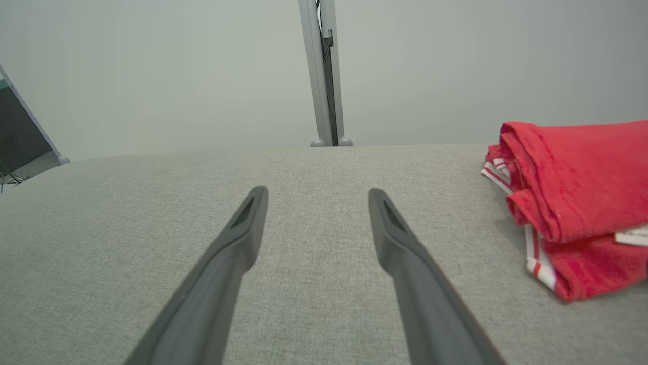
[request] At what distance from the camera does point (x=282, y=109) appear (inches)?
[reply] 26.5
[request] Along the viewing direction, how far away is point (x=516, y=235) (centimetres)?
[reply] 20.3
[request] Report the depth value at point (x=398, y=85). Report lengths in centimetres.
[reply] 59.6
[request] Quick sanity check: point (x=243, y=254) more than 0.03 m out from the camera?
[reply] yes
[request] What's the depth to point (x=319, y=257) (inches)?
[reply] 8.1
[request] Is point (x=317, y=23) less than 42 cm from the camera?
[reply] no
